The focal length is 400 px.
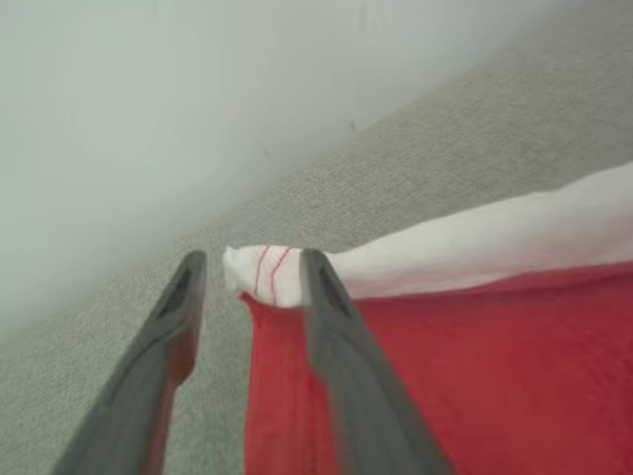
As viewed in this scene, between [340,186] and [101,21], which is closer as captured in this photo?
[340,186]

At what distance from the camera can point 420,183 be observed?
0.629 feet

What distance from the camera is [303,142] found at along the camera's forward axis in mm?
405

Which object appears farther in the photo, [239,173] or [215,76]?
[239,173]

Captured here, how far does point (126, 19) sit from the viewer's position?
272mm

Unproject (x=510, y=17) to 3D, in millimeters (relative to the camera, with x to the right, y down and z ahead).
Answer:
(195, -224, 435)

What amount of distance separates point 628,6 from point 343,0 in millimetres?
195

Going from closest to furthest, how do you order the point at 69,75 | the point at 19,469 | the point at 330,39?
the point at 19,469
the point at 69,75
the point at 330,39

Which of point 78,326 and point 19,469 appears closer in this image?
point 19,469

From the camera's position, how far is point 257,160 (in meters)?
0.39

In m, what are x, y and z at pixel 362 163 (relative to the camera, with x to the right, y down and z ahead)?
(0.024, -0.039, 0.218)

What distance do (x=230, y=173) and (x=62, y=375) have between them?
0.26 meters

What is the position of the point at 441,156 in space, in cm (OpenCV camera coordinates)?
(5.9, -3.9, 20.3)

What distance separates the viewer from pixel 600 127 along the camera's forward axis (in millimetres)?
187

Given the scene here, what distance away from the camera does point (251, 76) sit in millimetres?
342

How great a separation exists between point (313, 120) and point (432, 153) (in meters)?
0.21

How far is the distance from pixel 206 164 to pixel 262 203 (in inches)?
6.97

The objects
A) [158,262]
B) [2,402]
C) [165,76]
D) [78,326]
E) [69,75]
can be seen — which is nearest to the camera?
[2,402]

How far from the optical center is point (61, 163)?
303mm

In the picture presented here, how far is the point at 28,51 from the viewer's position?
0.824 ft

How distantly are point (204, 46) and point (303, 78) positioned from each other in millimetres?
96

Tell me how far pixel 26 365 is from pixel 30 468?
0.205 ft

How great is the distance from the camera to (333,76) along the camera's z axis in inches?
14.97
